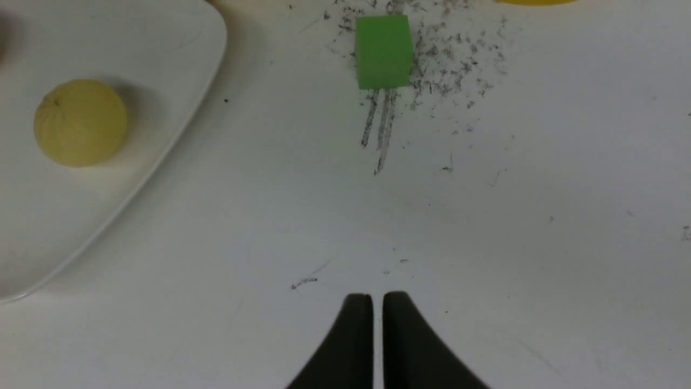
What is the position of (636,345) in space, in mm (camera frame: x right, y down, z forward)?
(165, 83, 289)

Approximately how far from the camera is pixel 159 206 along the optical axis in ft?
1.011

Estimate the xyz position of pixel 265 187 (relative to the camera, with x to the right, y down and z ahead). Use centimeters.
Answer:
(-5.8, -1.0, 31.5)

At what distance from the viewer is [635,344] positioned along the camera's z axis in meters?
0.289

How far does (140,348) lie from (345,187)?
0.501 ft

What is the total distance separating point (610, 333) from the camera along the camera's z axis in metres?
0.291

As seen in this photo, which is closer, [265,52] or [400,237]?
[400,237]

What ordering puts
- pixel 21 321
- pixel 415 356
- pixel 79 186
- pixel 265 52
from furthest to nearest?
pixel 265 52, pixel 79 186, pixel 21 321, pixel 415 356

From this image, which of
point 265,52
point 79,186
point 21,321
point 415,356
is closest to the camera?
point 415,356

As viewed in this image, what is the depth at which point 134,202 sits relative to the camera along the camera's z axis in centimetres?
30.8

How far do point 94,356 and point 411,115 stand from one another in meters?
0.244

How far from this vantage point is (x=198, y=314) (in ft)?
0.942

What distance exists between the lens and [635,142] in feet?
1.096

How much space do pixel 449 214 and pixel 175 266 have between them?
0.564 feet

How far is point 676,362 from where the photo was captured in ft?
0.940

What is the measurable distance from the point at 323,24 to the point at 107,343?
0.833 ft

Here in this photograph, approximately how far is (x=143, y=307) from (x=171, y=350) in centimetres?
3.1

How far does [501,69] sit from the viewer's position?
0.351m

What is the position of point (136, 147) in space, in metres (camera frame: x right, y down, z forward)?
(-0.142, -0.036, 0.318)

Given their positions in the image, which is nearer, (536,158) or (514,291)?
(514,291)

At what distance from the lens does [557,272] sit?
0.992 ft

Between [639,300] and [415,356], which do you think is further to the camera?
[639,300]

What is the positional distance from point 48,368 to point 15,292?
0.047m
